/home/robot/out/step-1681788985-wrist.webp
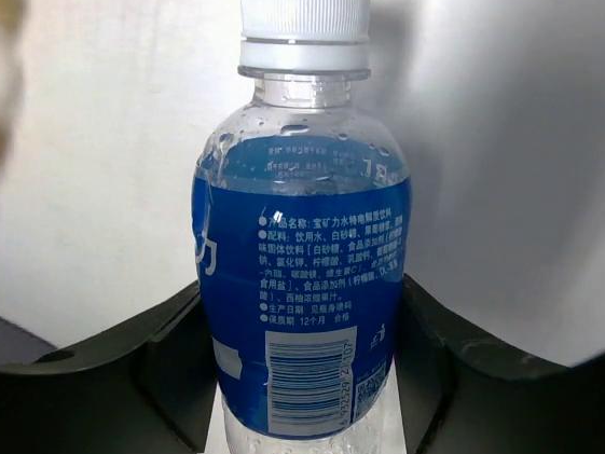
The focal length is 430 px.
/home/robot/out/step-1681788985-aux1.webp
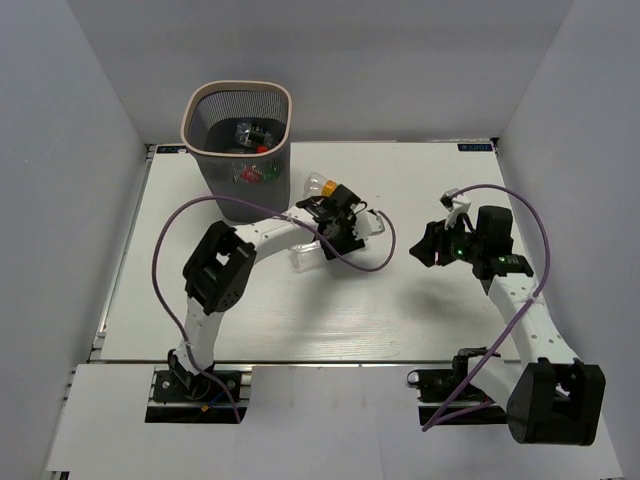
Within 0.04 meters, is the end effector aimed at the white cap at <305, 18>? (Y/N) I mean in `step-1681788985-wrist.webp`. N
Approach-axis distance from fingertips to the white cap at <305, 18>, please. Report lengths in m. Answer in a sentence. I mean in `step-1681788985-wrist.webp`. Moving straight along its axis, the tool tip reaches the level of the white cap at <305, 18> after 0.007 meters.
